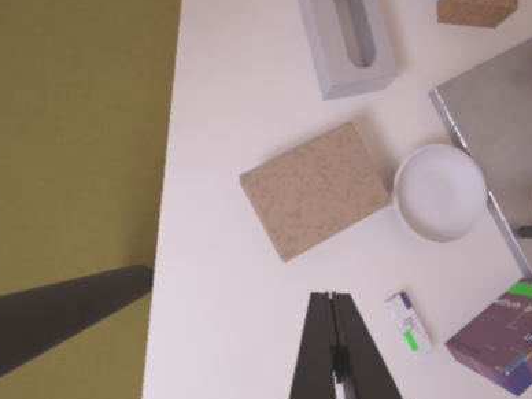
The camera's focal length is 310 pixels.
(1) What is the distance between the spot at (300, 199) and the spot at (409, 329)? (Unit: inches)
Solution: 5.2 inches
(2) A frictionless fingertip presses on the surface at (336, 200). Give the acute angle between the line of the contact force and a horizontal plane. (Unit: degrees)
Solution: 90°
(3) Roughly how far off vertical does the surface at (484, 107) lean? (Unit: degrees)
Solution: 90°
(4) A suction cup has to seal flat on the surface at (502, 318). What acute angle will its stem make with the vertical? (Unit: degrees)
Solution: 90°
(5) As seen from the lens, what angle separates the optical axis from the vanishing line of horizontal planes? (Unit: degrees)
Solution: 82°
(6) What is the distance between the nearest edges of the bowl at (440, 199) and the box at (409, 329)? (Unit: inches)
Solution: 1.6 inches
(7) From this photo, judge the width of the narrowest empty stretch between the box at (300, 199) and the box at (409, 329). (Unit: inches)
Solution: 2.7 inches
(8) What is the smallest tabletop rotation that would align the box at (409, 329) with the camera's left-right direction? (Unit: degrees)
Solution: 62°
